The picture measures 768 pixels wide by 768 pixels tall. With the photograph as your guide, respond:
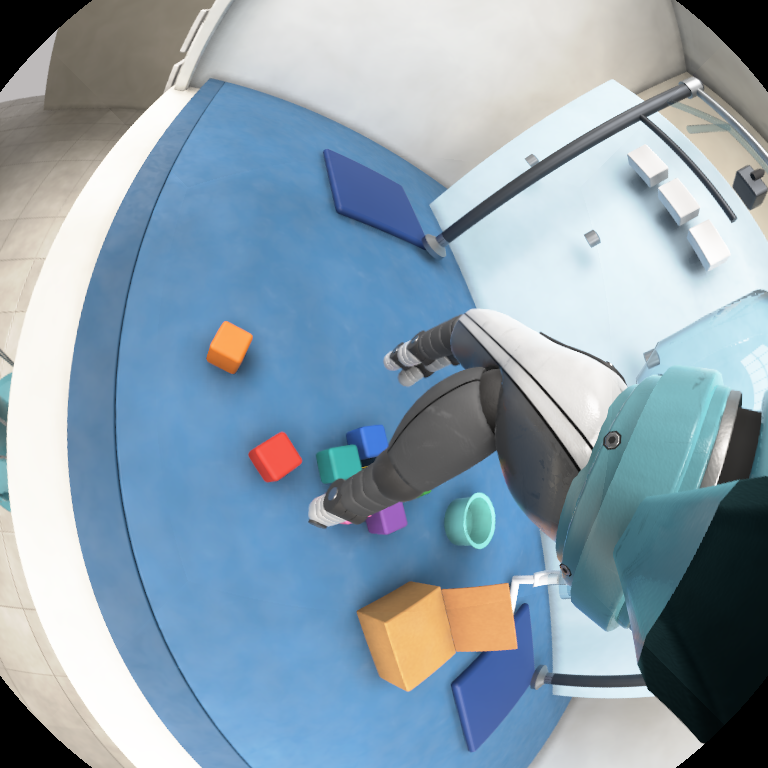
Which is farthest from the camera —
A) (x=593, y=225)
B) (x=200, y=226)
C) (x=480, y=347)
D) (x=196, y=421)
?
(x=593, y=225)

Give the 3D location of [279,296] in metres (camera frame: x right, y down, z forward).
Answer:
(-0.150, -0.125, 0.386)

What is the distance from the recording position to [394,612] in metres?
0.269

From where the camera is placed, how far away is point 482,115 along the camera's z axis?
807mm

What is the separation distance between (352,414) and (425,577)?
277 mm

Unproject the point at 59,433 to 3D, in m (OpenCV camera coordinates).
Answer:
(-0.366, 0.056, 0.175)

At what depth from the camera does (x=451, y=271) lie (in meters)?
0.800

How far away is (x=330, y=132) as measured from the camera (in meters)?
0.704

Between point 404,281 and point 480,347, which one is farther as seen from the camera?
point 404,281

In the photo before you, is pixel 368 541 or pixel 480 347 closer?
pixel 480 347

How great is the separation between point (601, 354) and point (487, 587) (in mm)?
573

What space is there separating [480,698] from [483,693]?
0.013 m

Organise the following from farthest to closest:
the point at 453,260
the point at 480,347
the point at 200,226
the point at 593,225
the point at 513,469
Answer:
the point at 453,260 > the point at 593,225 > the point at 200,226 > the point at 480,347 > the point at 513,469

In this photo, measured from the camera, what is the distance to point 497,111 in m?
0.781

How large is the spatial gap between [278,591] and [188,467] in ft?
0.541

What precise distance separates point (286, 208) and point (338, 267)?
0.525 ft

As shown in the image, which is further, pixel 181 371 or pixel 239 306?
pixel 239 306

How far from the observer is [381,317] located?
0.514 meters

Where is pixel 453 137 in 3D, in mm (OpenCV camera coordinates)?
(305, -1080, 926)

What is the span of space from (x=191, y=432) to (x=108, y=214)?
0.411 meters

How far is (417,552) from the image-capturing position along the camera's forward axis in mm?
384

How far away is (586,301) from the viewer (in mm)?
574

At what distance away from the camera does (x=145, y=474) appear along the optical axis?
207mm
